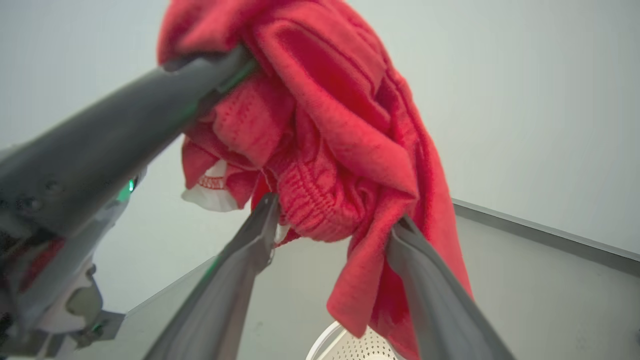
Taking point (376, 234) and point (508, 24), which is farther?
point (508, 24)

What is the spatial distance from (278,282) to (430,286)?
0.720m

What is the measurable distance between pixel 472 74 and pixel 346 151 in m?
0.663

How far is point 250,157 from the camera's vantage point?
9.4 centimetres

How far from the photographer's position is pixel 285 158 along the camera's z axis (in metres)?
0.100

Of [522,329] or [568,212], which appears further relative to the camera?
[568,212]

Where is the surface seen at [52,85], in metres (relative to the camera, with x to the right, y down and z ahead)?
(-0.448, -0.157, 0.386)

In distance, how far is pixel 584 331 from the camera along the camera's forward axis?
474 millimetres

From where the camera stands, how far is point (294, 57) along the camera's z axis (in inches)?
3.35

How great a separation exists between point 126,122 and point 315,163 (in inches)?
2.46

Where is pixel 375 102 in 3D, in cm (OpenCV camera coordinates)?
(2.2, -3.0, 9.6)

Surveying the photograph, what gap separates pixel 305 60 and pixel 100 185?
0.253 feet

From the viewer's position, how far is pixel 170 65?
0.077 m

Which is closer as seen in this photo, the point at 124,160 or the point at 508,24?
the point at 124,160

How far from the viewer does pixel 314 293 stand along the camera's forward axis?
664mm

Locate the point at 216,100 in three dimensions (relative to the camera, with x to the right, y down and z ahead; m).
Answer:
(-0.035, -0.027, 0.083)

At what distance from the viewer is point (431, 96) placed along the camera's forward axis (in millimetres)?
681

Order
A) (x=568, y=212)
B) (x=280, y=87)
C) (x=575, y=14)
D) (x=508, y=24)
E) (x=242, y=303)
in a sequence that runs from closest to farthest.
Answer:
(x=242, y=303), (x=280, y=87), (x=575, y=14), (x=508, y=24), (x=568, y=212)

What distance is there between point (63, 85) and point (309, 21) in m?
0.547

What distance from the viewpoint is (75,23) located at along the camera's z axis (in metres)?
0.387

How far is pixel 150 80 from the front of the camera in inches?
2.88

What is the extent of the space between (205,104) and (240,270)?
2.16 inches

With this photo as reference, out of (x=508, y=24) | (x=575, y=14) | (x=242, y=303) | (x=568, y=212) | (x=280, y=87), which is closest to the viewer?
(x=242, y=303)
